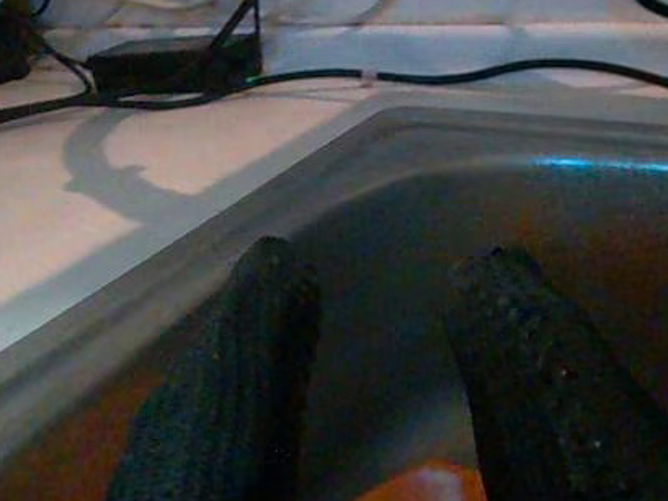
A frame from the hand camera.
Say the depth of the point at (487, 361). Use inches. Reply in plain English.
3 inches, roughly.
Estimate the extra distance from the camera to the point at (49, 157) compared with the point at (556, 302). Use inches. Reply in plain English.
Depth difference is 13 inches.
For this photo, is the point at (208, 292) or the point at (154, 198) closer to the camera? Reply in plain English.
The point at (208, 292) is in front.
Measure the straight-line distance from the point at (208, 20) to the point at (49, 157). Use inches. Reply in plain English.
That's roughly 7 inches.
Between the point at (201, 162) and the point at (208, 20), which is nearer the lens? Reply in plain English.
The closer one is the point at (201, 162).
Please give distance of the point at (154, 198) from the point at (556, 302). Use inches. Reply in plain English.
11 inches
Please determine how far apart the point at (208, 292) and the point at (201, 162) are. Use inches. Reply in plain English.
I get 5 inches.
